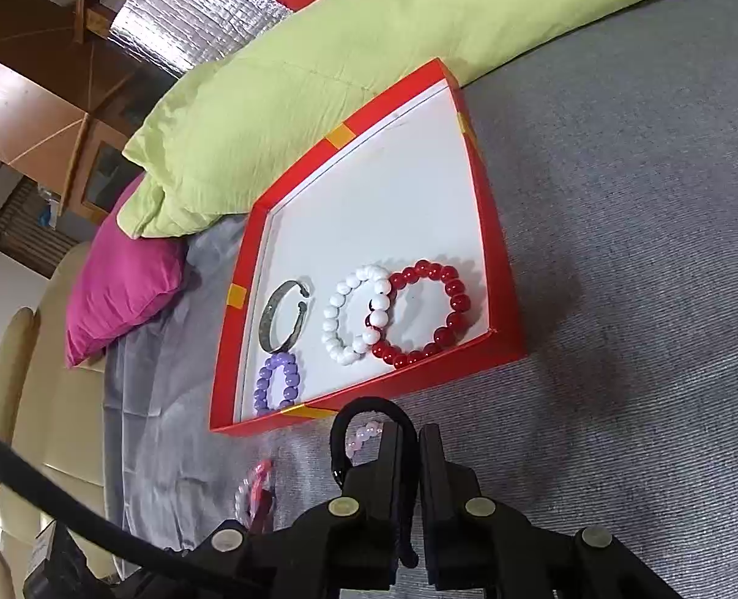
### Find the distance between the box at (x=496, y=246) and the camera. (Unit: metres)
The box at (x=496, y=246) sits about 0.165m away.

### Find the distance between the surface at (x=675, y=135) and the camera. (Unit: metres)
The surface at (x=675, y=135) sits about 0.132m away.

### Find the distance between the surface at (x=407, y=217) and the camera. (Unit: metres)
The surface at (x=407, y=217) sits about 0.243m away.

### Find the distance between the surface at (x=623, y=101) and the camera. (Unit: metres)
The surface at (x=623, y=101) sits about 0.163m away.

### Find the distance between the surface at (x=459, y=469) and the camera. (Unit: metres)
The surface at (x=459, y=469) sits about 0.094m away.

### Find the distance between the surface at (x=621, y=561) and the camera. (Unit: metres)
The surface at (x=621, y=561) sits about 0.048m away.

